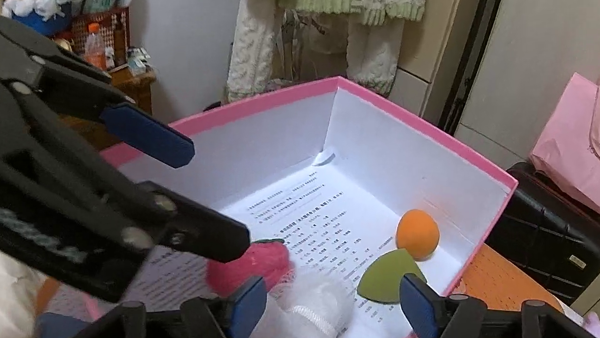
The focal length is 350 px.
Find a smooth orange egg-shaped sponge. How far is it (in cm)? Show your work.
Pixel: (417, 235)
Edges: (400, 221), (436, 247)
Apparent size = √((436 - 400)² + (247 - 221)²) = 44 px
Real size ≈ 4.3 cm
Depth = focal length · real size / apparent size = 350 · 4.3 / 44 = 34.2 cm
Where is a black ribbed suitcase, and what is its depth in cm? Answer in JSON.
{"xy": [553, 237], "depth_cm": 70.1}
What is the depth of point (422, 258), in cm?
32.3
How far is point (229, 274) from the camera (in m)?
0.234
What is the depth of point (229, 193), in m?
0.319
